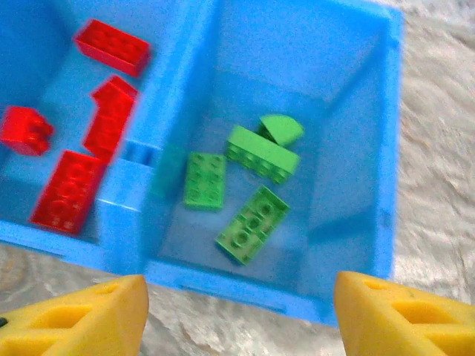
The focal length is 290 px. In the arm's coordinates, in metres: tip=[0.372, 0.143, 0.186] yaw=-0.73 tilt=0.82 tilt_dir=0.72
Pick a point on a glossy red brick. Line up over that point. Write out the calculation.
Glossy red brick: at (67, 199)
Spot straight below the gripper: (220, 290)
Gap right in the picture ≈ -0.122 m
Gap up in the picture ≈ 0.069 m
Picture right, in the arm's axes = (cos(yaw), sin(yaw)) = (cos(-0.73), sin(-0.73)) = (0.745, -0.667)
Picture up, in the arm's axes = (-sin(yaw), cos(yaw)) = (0.667, 0.745)
Move = gap right × picture right + gap up × picture up = -0.122 × (0.745, -0.667) + 0.069 × (0.667, 0.745) = (-0.045, 0.133) m
New position = tip + move = (0.372, 0.143) + (-0.045, 0.133) = (0.327, 0.276) m
Length of the move = √((-0.045)² + 0.133²) = 0.140 m
Lined up already (within 0.02 m)? 0.140 ≥ 0.02, so no
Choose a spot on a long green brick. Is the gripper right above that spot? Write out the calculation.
Long green brick: at (263, 156)
Spot straight below the gripper: (220, 290)
Gap right in the picture ≈ 0.037 m
Gap up in the picture ≈ 0.108 m
Picture right, in the arm's axes = (cos(yaw), sin(yaw)) = (cos(-0.73), sin(-0.73)) = (0.745, -0.667)
Picture up, in the arm's axes = (-sin(yaw), cos(yaw)) = (0.667, 0.745)
Move = gap right × picture right + gap up × picture up = 0.037 × (0.745, -0.667) + 0.108 × (0.667, 0.745) = (0.100, 0.056) m
New position = tip + move = (0.372, 0.143) + (0.100, 0.056) = (0.472, 0.199) m
Length of the move = √(0.100² + 0.056²) = 0.115 m
Lined up (within 0.02 m)? 0.115 ≥ 0.02, so no
